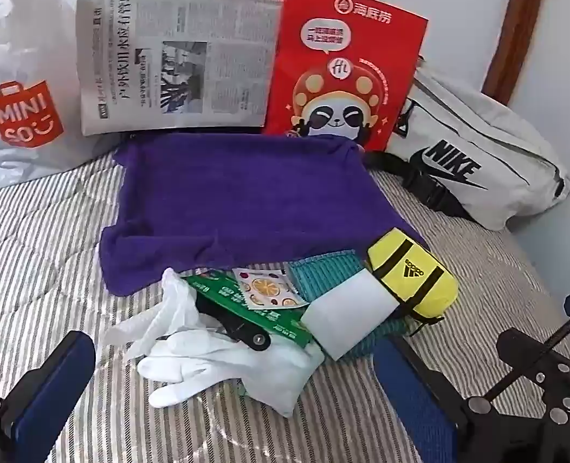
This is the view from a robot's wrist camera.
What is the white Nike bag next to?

It is next to the red bag with a cartoon panda.

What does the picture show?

A purple cloth lies on a striped surface, surrounded by a newspaper, bags, white gloves and a pile of small items, with gripper parts at the edges.

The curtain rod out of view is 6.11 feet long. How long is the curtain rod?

6.11 feet

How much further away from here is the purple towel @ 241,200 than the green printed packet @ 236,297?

0.126 m

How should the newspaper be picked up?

Gently, to avoid tearing it

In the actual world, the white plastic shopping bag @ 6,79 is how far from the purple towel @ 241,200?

0.326 m

